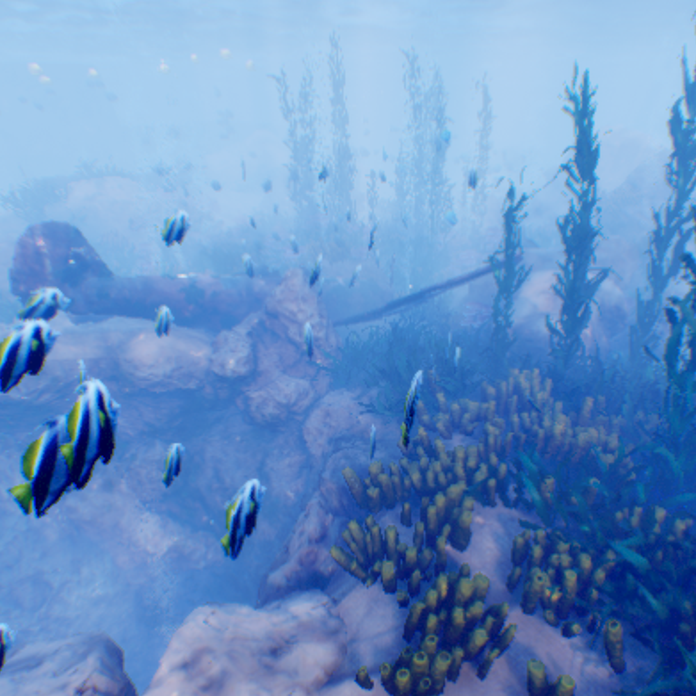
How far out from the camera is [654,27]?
149 ft

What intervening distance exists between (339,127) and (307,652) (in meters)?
26.3

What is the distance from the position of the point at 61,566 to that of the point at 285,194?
110 feet

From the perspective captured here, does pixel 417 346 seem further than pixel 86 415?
Yes

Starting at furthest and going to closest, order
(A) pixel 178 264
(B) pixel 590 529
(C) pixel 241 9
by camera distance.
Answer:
(C) pixel 241 9
(A) pixel 178 264
(B) pixel 590 529

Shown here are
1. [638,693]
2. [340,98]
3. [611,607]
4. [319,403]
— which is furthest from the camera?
[340,98]

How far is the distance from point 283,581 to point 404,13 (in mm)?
41788

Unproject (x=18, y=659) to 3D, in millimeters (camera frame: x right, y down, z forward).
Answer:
(-3843, 3658, 6460)

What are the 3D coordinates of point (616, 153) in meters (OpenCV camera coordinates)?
(15.29, -10.82, 33.06)

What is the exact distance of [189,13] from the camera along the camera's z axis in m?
40.6

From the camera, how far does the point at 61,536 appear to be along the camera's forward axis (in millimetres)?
13819

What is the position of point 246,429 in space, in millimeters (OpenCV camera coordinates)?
(-2428, 2031, 13673)

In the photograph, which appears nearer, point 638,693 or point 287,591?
point 638,693

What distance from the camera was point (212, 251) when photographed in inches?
1076

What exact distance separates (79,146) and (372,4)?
88.8ft

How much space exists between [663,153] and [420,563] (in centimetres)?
2496

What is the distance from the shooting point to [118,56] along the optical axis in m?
60.3

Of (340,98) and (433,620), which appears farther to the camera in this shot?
(340,98)

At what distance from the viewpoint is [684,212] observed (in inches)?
427

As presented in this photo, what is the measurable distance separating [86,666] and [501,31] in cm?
5173

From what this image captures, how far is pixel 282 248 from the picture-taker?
76.0 feet

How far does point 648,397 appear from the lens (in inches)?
406

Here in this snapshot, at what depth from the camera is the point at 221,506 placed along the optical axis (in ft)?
43.8
